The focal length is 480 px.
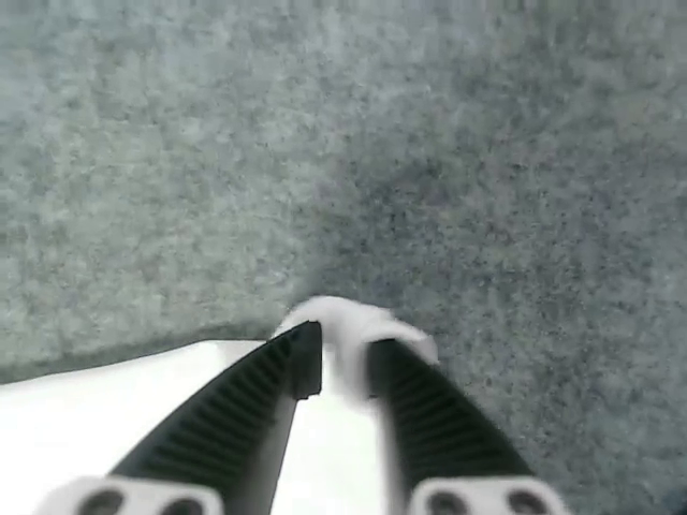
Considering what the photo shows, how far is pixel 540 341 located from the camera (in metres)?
0.142

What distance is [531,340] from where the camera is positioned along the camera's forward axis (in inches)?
5.61

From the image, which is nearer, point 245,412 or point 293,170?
point 245,412

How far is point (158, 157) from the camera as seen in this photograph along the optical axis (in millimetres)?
136

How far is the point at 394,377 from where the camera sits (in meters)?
0.110

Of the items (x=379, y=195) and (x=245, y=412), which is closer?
(x=245, y=412)

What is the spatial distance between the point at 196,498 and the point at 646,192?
13.5cm

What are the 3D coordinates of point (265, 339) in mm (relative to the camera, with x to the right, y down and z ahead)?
(-26, 24, 144)

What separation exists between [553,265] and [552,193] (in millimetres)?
21

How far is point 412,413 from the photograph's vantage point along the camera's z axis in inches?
3.83

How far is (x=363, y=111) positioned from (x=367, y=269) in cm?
4.4

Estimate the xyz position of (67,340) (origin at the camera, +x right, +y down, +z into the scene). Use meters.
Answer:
(-0.086, 0.025, 0.145)

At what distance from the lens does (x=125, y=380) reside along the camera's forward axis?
14.0 centimetres

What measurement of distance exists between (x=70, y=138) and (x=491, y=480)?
0.443ft

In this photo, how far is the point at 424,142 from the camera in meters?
0.135

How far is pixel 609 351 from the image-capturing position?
143mm

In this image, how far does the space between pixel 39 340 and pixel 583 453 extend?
0.549 feet

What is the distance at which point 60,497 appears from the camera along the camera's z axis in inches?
2.74

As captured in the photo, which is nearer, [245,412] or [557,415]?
[245,412]

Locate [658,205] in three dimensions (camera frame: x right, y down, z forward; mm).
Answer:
(86, -15, 137)

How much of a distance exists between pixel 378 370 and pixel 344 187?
52 millimetres
